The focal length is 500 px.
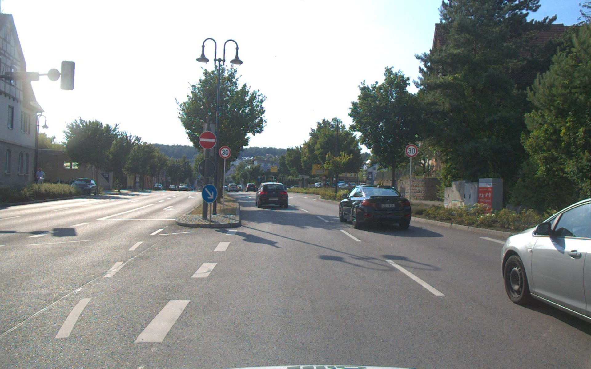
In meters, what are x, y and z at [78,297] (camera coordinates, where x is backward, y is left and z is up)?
(-6.30, 2.82, -1.40)

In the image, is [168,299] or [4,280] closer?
[168,299]

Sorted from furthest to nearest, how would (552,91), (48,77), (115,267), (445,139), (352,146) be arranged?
(352,146) > (445,139) > (48,77) > (552,91) > (115,267)

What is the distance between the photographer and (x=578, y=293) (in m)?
5.13

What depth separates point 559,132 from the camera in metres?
17.5

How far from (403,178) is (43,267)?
41.8 meters

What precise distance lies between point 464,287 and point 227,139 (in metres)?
22.1

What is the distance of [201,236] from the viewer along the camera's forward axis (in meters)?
13.3

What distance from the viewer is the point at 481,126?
973 inches

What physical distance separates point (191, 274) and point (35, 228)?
9.55m

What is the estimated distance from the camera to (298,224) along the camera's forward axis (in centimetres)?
1777

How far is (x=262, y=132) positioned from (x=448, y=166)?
10.9 metres

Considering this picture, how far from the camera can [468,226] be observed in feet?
52.2

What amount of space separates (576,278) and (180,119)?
26491 millimetres

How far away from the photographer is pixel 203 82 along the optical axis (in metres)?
28.8

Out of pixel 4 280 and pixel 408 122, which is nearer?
pixel 4 280

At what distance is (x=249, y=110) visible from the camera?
28.6 m

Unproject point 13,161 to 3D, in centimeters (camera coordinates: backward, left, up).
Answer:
(-3610, 2083, 135)

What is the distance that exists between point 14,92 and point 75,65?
14.5 m

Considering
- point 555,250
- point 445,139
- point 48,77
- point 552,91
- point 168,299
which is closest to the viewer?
point 555,250

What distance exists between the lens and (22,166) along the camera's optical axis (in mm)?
38341

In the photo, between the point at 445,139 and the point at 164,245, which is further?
the point at 445,139

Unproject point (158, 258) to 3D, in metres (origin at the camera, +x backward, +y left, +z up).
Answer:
(-9.60, 2.74, -1.43)
